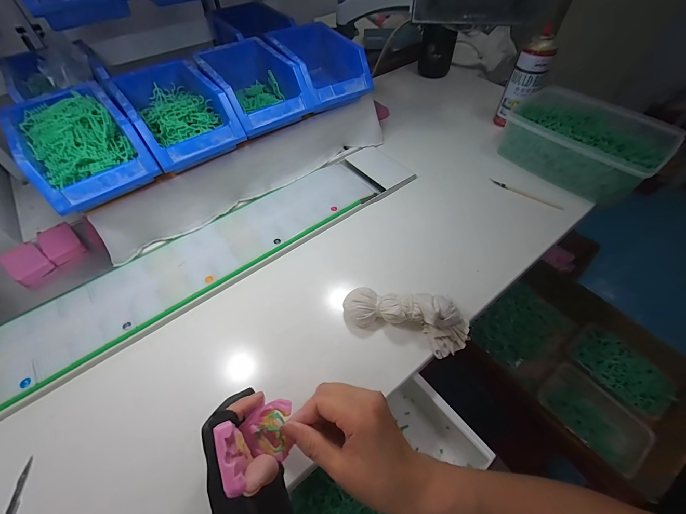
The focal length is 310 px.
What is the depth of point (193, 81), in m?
0.42
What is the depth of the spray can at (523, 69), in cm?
61.9
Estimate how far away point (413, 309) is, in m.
0.36
